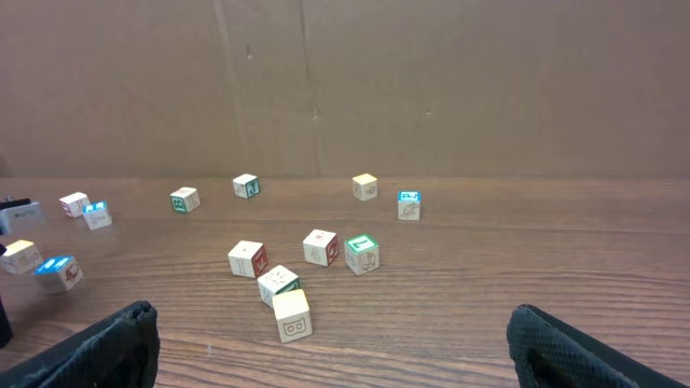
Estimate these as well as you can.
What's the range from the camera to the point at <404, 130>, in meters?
Its depth is about 0.587 meters.
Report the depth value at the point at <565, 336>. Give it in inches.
It's roughly 2.9 inches from the lens.
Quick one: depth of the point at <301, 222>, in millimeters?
About 508 millimeters from the camera.
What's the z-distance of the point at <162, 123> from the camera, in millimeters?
Maybe 671 millimeters.
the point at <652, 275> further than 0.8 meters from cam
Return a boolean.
false
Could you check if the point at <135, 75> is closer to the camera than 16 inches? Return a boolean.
false
